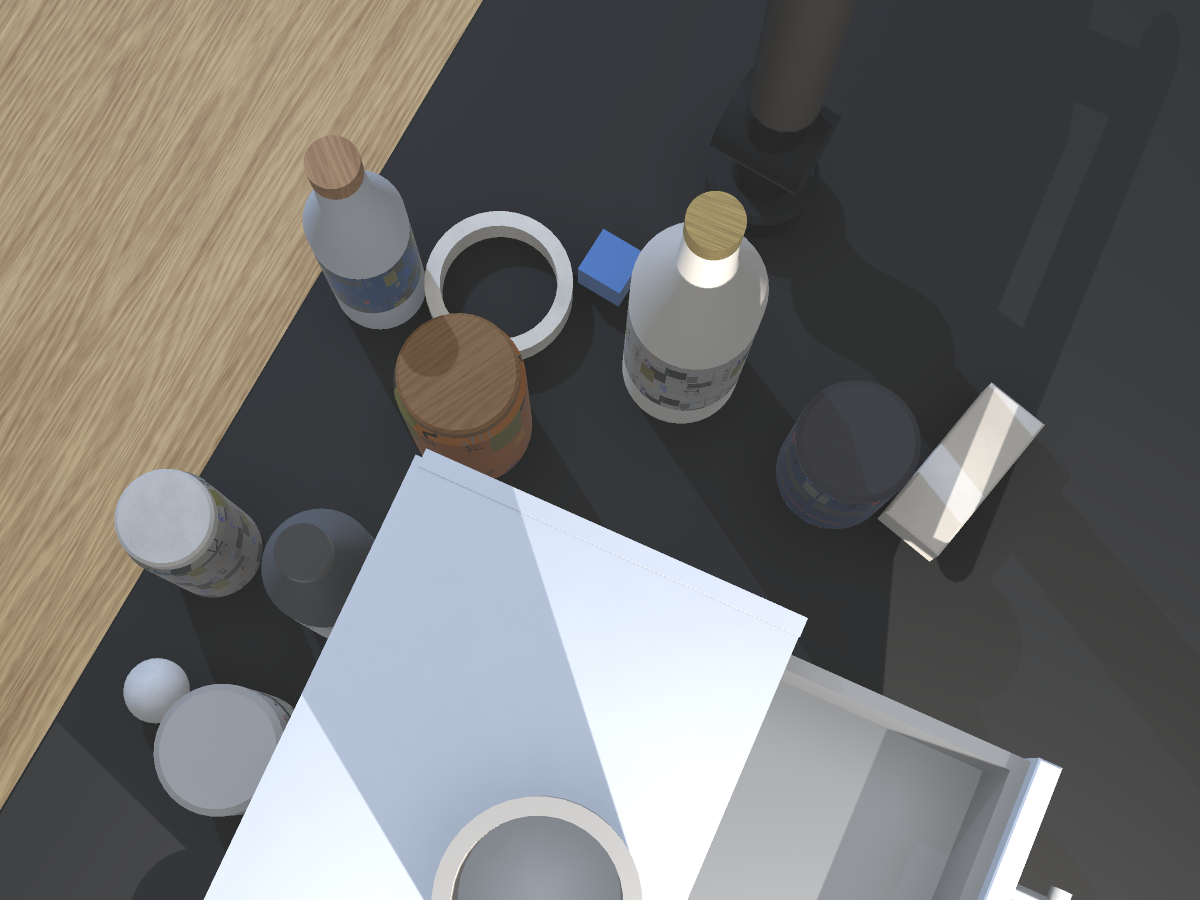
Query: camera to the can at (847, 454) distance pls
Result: about 101.5cm
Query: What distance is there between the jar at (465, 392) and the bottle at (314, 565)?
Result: about 13.8cm
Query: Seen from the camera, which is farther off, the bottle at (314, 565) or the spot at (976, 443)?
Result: the spot at (976, 443)
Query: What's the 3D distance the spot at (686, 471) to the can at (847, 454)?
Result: about 14.1cm
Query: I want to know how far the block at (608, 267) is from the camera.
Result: about 111.6cm
